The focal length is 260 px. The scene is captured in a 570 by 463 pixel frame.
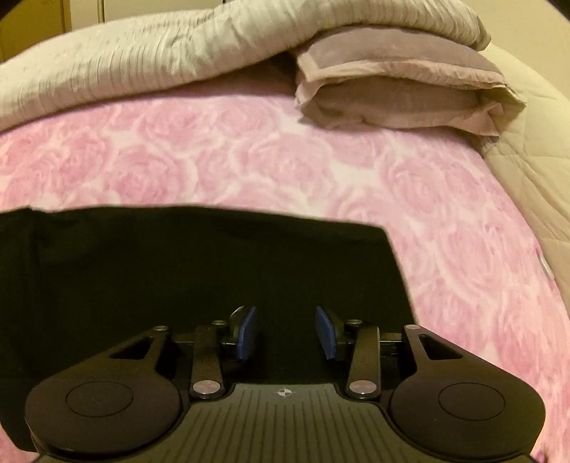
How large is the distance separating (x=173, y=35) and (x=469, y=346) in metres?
0.66

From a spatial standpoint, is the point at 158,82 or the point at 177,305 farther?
the point at 158,82

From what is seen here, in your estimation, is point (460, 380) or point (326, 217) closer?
point (460, 380)

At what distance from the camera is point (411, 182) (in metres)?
0.34

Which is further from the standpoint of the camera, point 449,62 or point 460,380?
point 449,62

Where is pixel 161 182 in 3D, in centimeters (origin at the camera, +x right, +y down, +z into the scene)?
(-13.6, -7.5, 28.9)

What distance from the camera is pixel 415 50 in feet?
0.98

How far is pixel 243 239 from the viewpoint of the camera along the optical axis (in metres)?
0.23

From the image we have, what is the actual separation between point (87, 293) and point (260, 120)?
0.34 meters

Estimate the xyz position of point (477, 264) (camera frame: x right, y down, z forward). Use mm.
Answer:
(264, 25, 268)

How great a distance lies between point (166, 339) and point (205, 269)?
13.5cm

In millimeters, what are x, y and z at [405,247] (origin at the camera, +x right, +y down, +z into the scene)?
(146, 3, 271)

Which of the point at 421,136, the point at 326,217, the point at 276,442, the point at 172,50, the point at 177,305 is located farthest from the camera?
the point at 421,136

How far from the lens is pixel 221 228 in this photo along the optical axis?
23.6 cm

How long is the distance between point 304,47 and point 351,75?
0.12 meters

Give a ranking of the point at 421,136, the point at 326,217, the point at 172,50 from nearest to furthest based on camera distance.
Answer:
the point at 326,217 < the point at 172,50 < the point at 421,136

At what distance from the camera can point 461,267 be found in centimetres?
26.3

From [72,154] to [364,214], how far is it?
444 millimetres

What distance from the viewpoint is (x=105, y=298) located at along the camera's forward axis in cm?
18.7

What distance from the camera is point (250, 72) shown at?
0.46 m

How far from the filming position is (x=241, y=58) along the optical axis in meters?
0.37

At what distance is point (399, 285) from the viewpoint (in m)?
0.22

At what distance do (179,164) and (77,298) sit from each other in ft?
0.66
